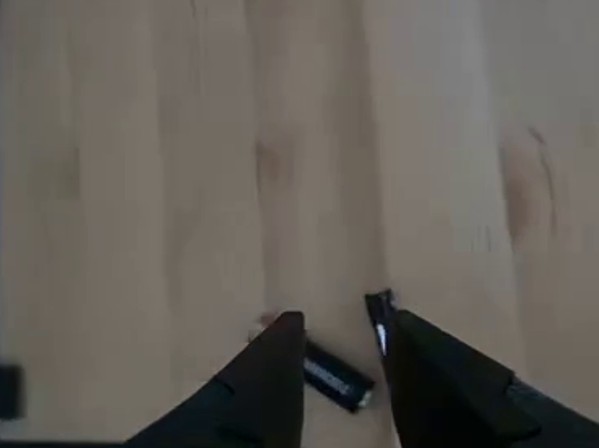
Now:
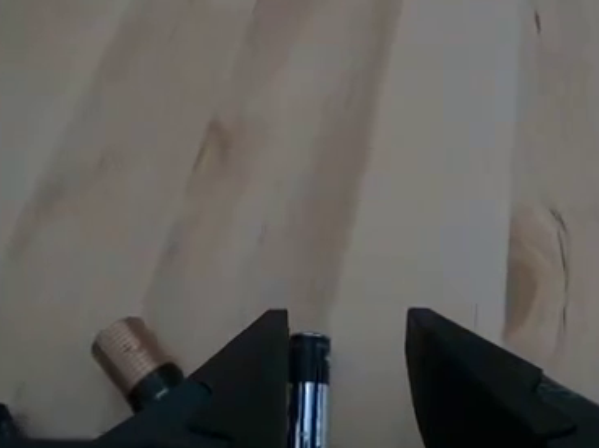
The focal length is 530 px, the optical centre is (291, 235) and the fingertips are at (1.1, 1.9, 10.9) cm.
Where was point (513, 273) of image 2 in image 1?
[509, 194]
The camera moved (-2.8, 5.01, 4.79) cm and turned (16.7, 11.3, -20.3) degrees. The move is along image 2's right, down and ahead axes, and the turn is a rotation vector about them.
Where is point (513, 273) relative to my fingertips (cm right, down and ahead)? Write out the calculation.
Same point in image 1: (509, 194)
Lens distortion: small
Corrected for the turn = (509, 194) rotated by (-16.7, -11.3, 20.3) degrees = (375, 405)
Disparity in x = 375 - 513 = -138 px
Pixels from centre = 375 - 291 = 84 px
Depth = (focal length * move right - pixels from centre * move ahead) / disparity = (530 * (-2.8) - 84 * 4.79) / (-138) = (-1484 - 402.36) / (-138) = -1886.36 / (-138) = 13.7 cm
Right of the camera = (x - centre x) * depth / focal length = (513 - 291) * 13.7 / 530 = 5.7 cm
Down from the camera = (y - centre y) * depth / focal length = (273 - 235) * 13.7 / 530 = 1.0 cm
Offset = (right, down, depth) - fingertips = (5.7, 1.0, 13.7) - (1.1, 1.9, 10.9) = (4.6, -0.9, 2.8) cm
Would the fingertips close on that exact spot? no
